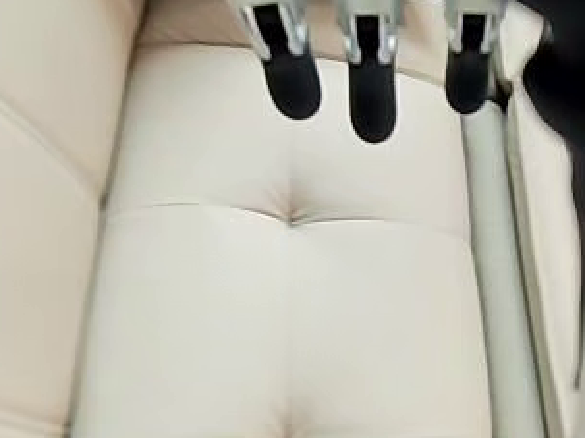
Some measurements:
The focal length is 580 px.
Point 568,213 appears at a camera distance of 26 in.
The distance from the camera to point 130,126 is 26 in.
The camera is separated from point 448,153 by 28 in.
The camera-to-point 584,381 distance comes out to 3 in.
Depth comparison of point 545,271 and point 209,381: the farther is point 545,271.
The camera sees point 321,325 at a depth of 23 in.
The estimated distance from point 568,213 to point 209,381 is 18 in.
